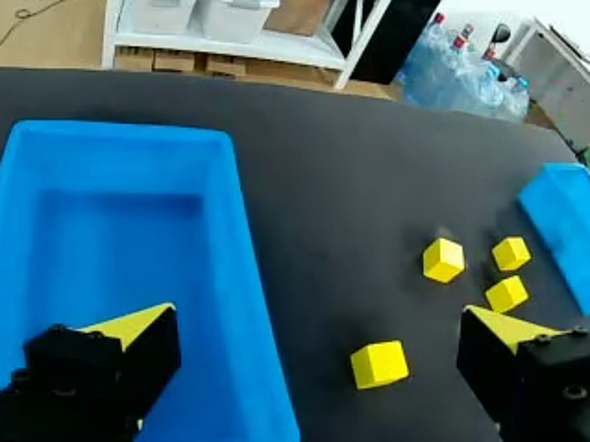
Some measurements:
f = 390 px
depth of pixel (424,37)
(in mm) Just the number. 1782
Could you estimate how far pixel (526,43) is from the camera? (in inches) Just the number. 93.3
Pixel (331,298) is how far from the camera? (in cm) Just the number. 32.2
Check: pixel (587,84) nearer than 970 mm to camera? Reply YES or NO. NO.
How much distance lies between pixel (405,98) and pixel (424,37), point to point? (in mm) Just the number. 349
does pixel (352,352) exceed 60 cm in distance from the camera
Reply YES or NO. NO.
